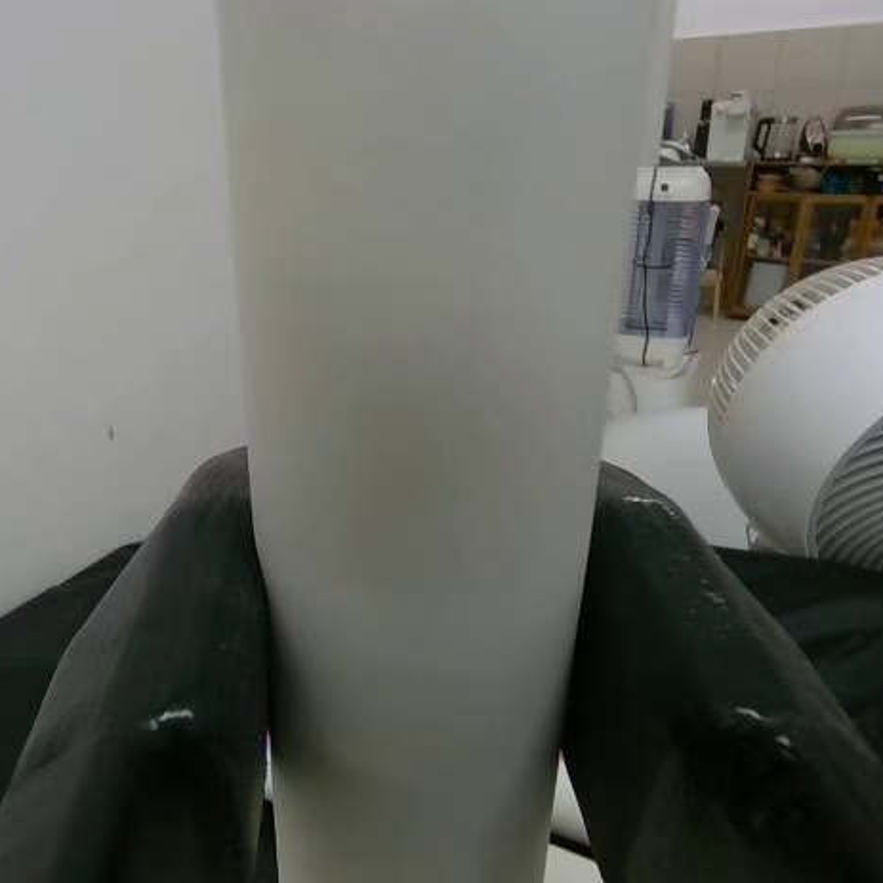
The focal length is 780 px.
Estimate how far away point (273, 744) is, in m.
0.078
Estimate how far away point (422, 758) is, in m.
0.070
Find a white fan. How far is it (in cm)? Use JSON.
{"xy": [803, 443], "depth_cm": 55.4}
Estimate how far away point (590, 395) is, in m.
0.062
